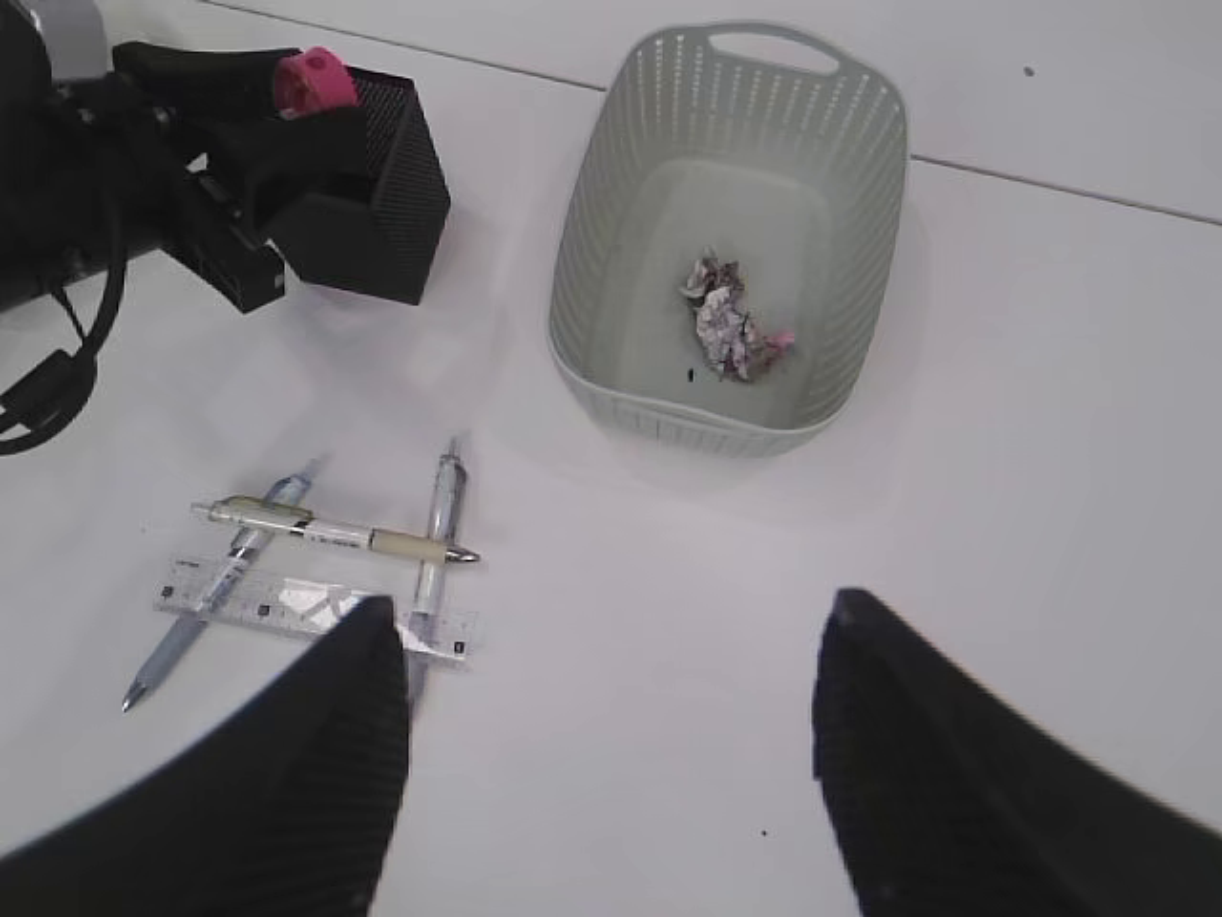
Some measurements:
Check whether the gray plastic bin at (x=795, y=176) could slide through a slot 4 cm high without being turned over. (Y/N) N
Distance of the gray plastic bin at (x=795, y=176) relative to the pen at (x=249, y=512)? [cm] That's roughly 35.9 cm.
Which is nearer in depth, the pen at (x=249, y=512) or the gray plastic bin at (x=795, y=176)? Should be the pen.
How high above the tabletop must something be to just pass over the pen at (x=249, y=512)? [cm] It reaches 1.9 cm.
